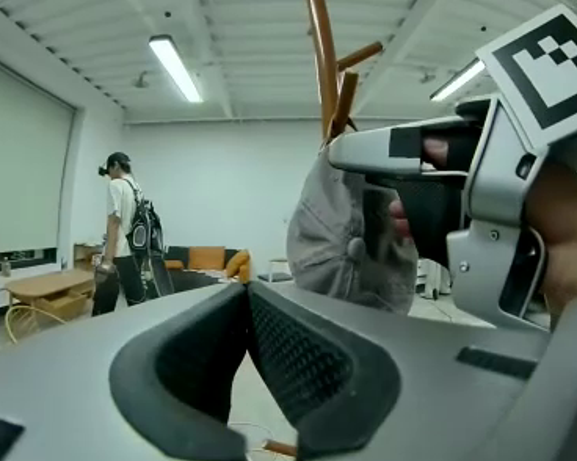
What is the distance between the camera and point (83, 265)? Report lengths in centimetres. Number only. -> 353.5
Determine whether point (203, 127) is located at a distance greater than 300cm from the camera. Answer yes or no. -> Yes.
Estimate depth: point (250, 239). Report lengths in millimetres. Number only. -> 4560
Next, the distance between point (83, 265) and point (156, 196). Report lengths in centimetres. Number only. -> 198.5
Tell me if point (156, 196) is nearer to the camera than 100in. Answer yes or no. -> No.
